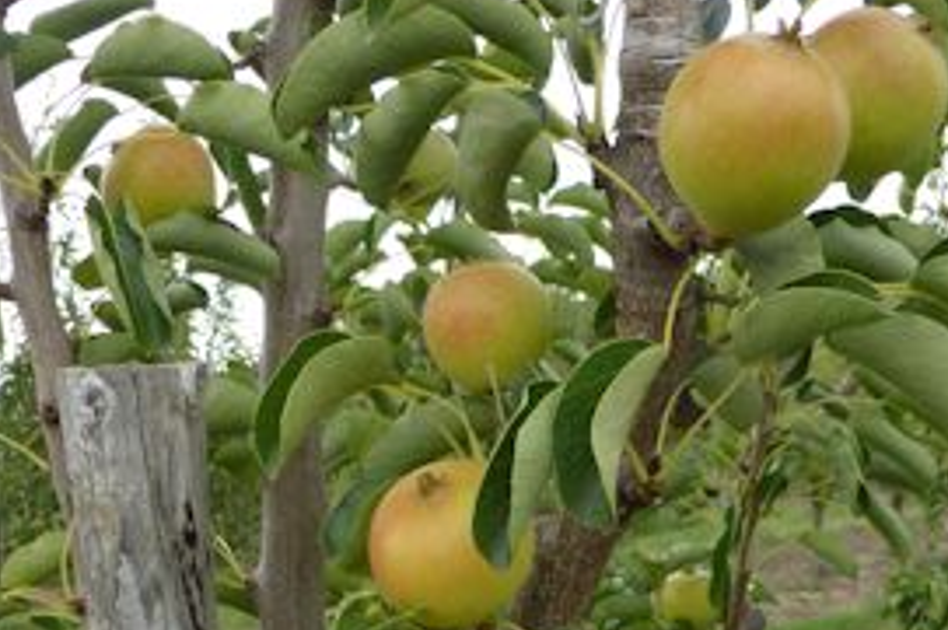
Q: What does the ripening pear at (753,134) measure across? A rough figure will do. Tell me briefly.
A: My estimate is 6 centimetres.
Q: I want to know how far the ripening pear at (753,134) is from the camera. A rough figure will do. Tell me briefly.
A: 53 centimetres.
